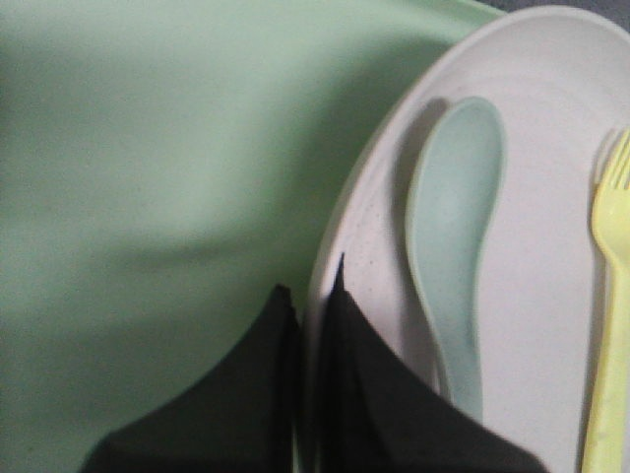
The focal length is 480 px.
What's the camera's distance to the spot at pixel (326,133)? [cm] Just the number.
18.3

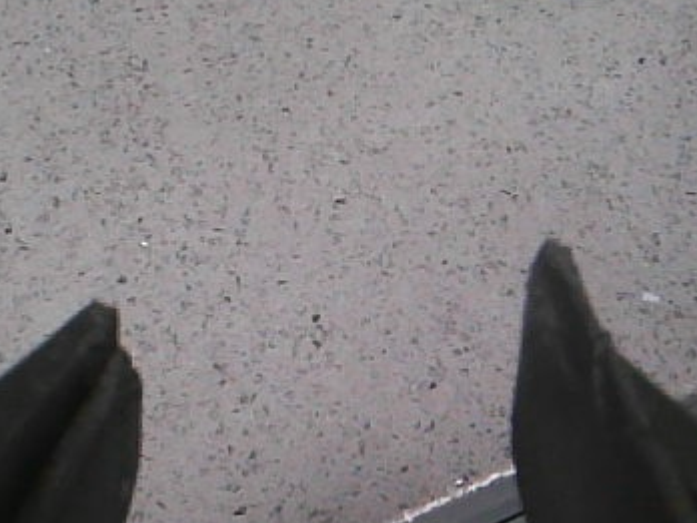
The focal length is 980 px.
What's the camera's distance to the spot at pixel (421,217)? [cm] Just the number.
31.9

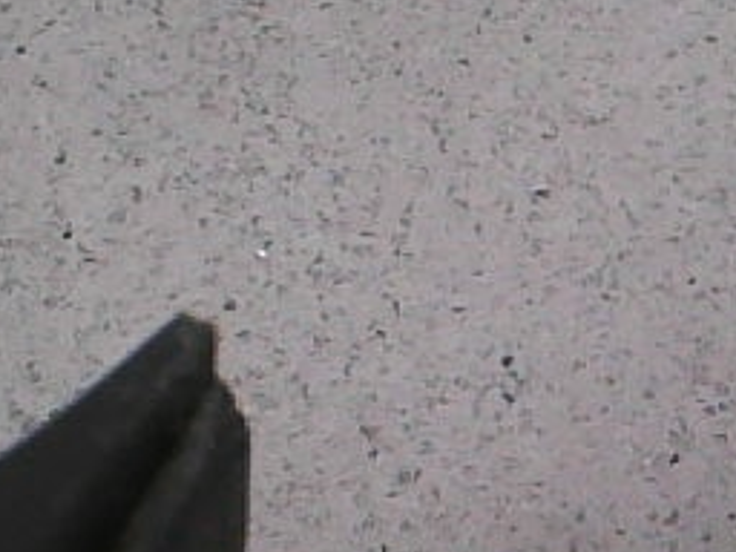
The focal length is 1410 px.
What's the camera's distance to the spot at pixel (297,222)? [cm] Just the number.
31.9

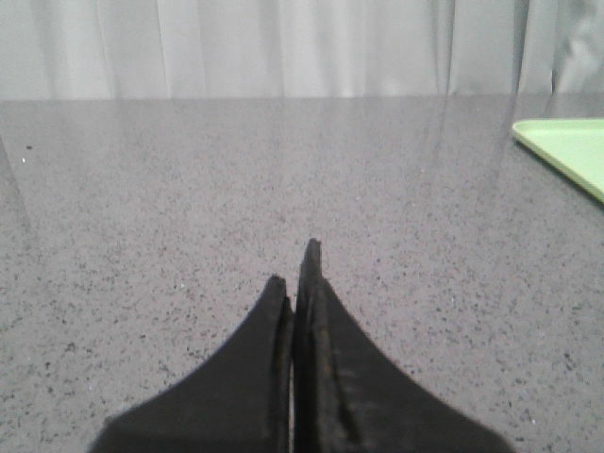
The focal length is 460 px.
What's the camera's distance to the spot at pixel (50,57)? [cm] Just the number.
71.6

